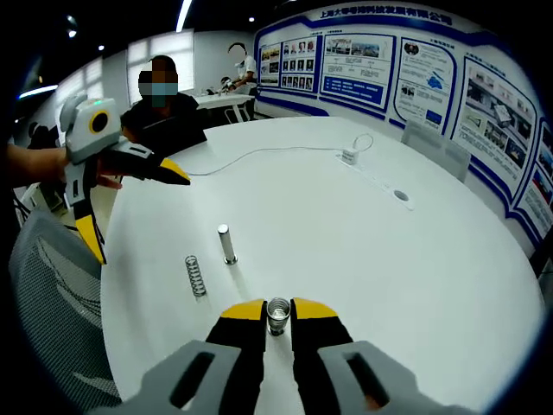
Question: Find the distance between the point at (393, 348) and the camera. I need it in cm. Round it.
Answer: 13 centimeters

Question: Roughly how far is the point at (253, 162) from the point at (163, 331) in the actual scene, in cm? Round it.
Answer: 38 centimeters

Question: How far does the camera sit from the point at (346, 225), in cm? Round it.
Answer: 28 centimeters

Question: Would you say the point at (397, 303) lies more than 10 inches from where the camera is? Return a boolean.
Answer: false

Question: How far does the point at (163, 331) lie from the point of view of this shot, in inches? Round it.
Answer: 5 inches

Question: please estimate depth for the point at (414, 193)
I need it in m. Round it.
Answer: 0.37 meters

